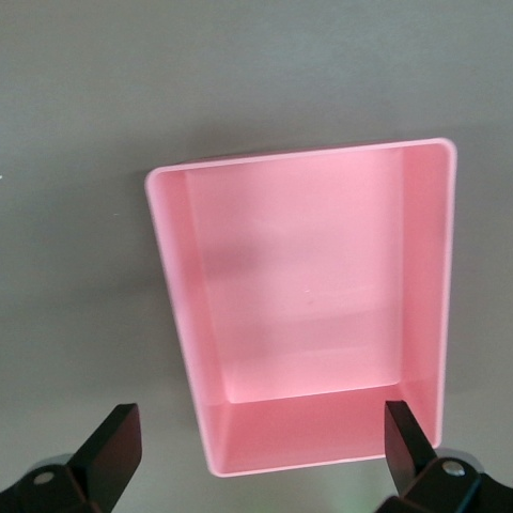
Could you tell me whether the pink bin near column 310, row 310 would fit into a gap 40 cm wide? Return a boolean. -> true
